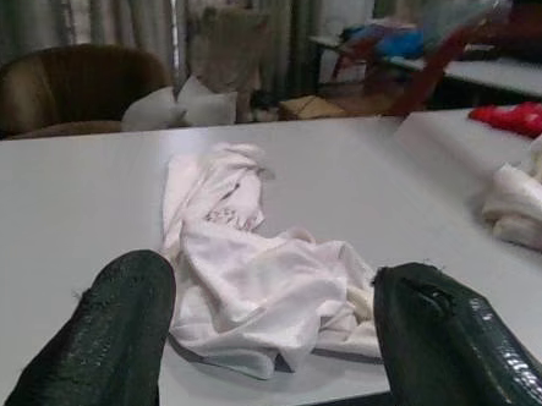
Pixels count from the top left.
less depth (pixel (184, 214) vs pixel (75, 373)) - pixel (75, 373)
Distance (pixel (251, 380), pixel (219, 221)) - 20.0 cm
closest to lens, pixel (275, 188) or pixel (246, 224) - pixel (246, 224)
